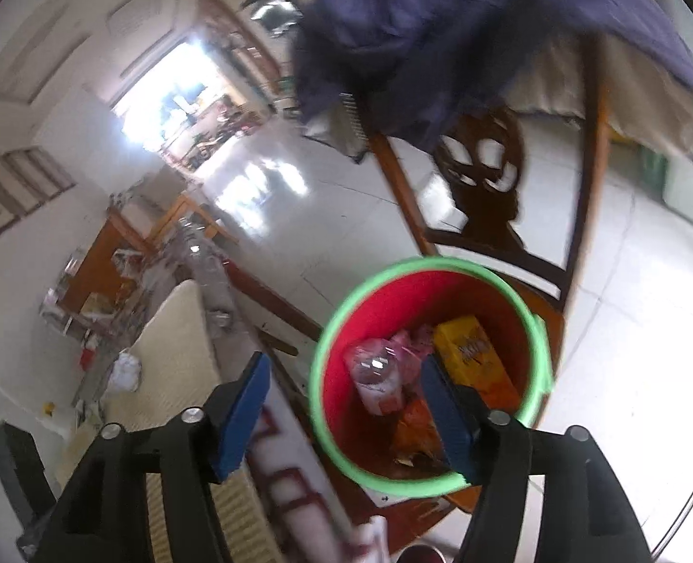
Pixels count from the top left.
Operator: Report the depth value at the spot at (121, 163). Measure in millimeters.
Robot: Approx. 2657 mm.
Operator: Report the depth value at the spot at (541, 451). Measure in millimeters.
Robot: Approx. 58 mm.
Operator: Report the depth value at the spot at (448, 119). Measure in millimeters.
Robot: Approx. 335 mm.
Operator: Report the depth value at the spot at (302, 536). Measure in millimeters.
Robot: Approx. 151 mm.
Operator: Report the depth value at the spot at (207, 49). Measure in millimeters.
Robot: Approx. 3400 mm.
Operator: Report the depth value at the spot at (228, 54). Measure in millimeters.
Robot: Approx. 3500 mm.
